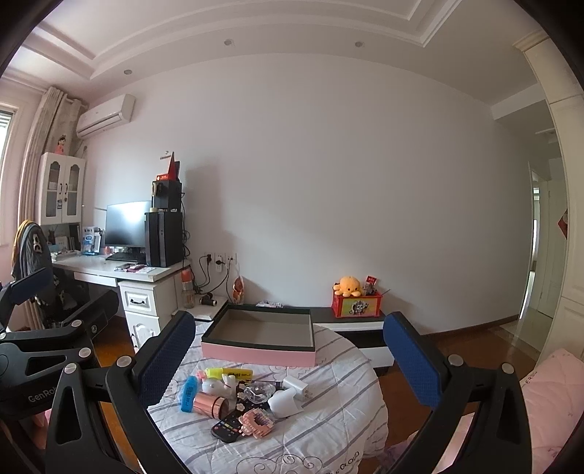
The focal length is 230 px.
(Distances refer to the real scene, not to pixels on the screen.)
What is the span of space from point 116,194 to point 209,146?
3.344ft

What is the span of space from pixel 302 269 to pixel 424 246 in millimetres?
1024

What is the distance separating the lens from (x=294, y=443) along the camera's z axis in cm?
25.9

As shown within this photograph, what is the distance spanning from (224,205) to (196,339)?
1200 mm

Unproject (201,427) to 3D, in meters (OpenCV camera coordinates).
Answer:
(-0.146, 0.301, 0.273)

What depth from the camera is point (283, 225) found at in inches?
63.33

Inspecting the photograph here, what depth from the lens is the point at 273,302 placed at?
5.485 ft

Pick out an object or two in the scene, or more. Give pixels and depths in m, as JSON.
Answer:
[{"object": "pink box", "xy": [257, 354], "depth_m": 0.489}, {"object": "remote", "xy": [227, 427], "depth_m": 0.278}, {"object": "tabletop", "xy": [329, 430], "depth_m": 0.285}]

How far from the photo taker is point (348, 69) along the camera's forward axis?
56.84 inches

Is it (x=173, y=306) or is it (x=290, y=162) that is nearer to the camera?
(x=173, y=306)

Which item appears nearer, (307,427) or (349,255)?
(307,427)

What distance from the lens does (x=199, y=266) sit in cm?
163.9

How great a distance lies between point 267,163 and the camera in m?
1.563

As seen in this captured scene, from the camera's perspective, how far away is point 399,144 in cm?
152.1

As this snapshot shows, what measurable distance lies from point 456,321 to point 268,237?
6.460ft

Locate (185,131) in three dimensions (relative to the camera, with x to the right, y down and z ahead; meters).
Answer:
(-0.840, -0.976, 1.540)

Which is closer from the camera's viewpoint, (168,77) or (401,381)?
(401,381)

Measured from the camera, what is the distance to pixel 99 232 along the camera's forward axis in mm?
1615
